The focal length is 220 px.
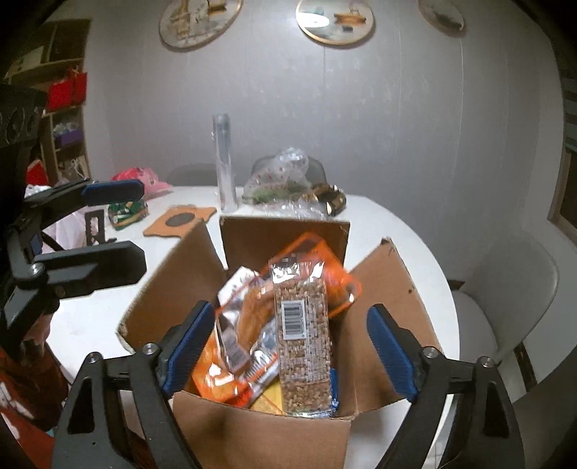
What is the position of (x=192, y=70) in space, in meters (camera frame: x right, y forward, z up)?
(-0.568, 0.913, 1.041)

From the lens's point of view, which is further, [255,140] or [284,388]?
[255,140]

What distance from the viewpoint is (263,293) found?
0.648ft

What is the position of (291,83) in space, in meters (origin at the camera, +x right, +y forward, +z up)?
(0.017, 0.928, 0.846)

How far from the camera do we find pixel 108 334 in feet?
0.88

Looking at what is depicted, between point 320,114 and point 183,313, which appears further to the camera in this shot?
point 320,114

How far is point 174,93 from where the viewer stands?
1.00m

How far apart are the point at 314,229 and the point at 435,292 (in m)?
0.33

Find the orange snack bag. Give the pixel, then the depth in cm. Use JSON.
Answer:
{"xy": [252, 325], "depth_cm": 18.9}

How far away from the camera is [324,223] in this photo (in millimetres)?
205

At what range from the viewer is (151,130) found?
1.14 metres

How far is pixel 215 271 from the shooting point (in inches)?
9.36

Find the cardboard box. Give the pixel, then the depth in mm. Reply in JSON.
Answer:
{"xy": [260, 433], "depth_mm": 112}

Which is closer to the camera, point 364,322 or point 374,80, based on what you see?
point 364,322

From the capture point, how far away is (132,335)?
0.11 meters

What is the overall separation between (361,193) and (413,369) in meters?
1.25

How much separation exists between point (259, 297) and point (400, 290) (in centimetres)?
12.1

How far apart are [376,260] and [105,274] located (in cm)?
20.8

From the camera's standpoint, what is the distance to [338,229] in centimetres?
20.4
